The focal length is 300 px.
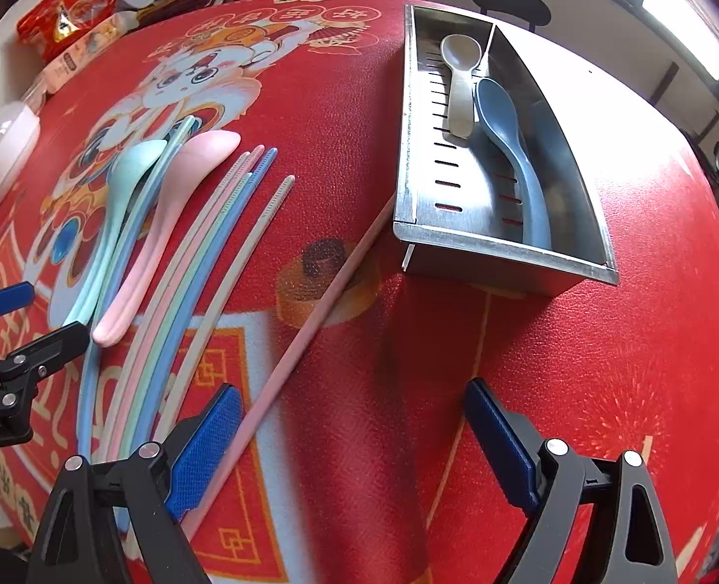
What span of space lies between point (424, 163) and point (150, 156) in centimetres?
17.3

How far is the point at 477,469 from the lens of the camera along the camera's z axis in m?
0.104

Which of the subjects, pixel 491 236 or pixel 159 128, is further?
pixel 159 128

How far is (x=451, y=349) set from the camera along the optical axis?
0.399ft

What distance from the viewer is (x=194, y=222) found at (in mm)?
139

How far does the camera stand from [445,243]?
0.303ft

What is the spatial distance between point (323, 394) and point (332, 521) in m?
0.055

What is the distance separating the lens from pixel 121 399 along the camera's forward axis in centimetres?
10.5

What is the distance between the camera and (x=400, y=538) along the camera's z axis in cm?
9.3

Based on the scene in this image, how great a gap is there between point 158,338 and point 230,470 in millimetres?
68

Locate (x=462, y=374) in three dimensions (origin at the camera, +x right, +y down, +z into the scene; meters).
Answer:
(0.043, 0.034, 0.118)

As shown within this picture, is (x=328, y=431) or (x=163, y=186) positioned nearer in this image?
(x=328, y=431)

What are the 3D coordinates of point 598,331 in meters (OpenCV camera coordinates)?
(0.128, 0.019, 0.124)

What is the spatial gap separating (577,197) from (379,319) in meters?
0.114

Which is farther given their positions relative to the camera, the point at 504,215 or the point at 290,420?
the point at 504,215

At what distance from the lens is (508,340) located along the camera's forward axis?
0.123 metres

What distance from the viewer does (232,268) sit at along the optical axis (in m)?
0.129

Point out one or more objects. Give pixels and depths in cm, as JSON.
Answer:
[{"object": "white spoon", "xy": [461, 84], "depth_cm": 16.0}, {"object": "blue spoon", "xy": [511, 148], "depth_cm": 14.0}, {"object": "lone pink chopstick", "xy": [305, 335], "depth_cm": 12.2}, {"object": "steel tray", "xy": [507, 256], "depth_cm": 9.2}]
